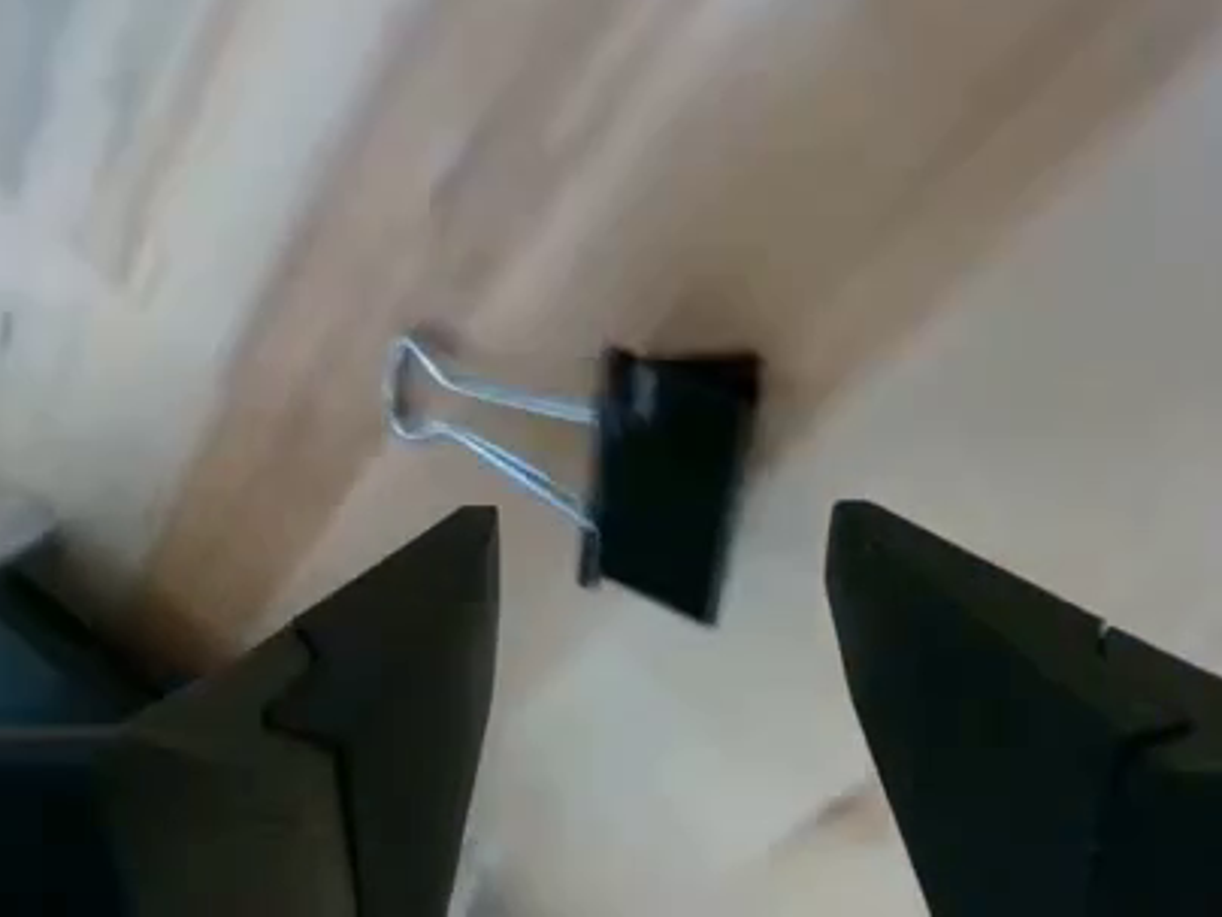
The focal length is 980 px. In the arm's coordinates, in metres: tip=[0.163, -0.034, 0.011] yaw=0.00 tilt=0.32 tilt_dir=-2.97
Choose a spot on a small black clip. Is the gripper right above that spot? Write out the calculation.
Small black clip: at (663, 482)
Going straight down, the gripper lands at: (709, 471)
Error right in the picture: about -0.006 m
Error up in the picture: about -0.002 m
Picture right, in the arm's axes = (cos(yaw), sin(yaw)) = (cos(0.00), sin(0.00)) = (1.000, 0.000)
Picture up, in the arm's axes = (-sin(yaw), cos(yaw)) = (0.000, 1.000)
Move = error right * picture right + error up * picture up = -0.006 * (1.000, 0.000) + (-0.002) * (0.000, 1.000) = (-0.006, -0.002) m
Target = tip + move = (0.163, -0.034) + (-0.006, -0.002) = (0.157, -0.036) m
Length of the move = sqrt((-0.006)^2 + (-0.002)^2) = 0.006 m
Lined up (within 0.02 m)? 0.006 < 0.02, so yes
